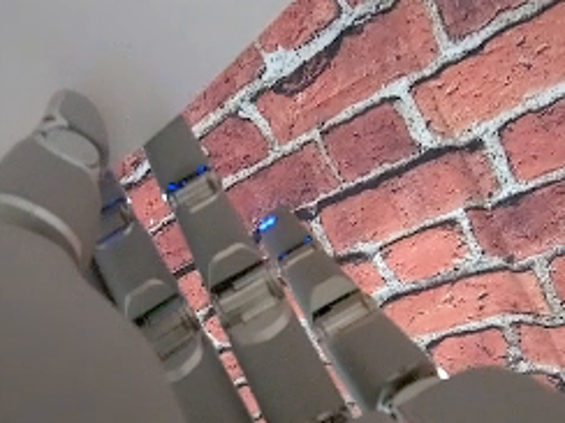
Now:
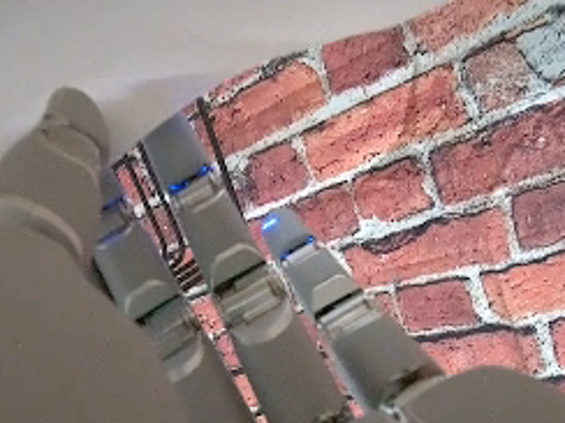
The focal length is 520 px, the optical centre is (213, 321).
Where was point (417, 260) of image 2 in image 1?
[337, 90]
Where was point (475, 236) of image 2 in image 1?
[396, 39]
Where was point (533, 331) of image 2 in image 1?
[481, 145]
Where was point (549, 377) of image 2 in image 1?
[508, 199]
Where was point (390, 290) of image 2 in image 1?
[315, 137]
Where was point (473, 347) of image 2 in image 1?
[418, 183]
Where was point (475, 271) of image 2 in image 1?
[404, 86]
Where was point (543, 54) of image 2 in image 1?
out of view
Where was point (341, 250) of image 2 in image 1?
[252, 101]
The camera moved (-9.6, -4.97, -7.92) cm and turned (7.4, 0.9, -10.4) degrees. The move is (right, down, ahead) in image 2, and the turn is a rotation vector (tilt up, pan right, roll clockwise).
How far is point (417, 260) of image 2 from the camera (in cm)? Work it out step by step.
In image 1: (337, 90)
Lens distortion: small, but non-square pixels can throw off triangulation
Depth ≈ 60.0 cm
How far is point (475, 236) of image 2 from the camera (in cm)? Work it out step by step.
In image 1: (396, 39)
Lens distortion: small, but non-square pixels can throw off triangulation
Depth ≈ 55.0 cm
